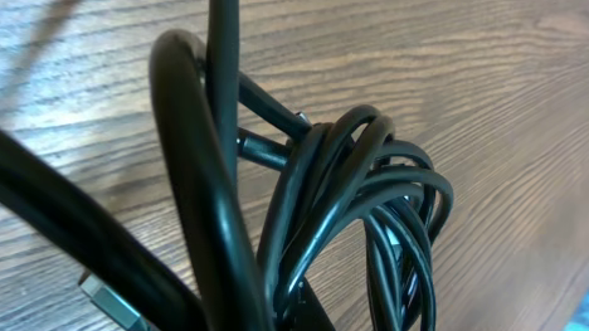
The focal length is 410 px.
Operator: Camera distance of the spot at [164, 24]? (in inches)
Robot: 7.5 in
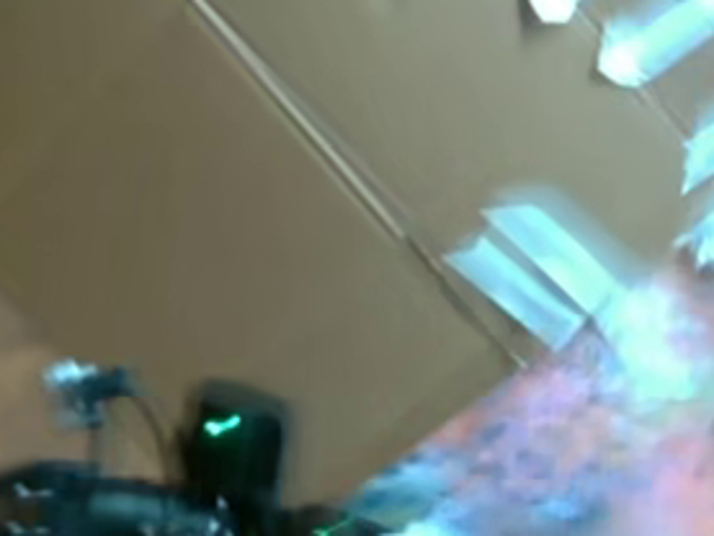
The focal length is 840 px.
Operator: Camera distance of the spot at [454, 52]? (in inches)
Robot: 38.5 in
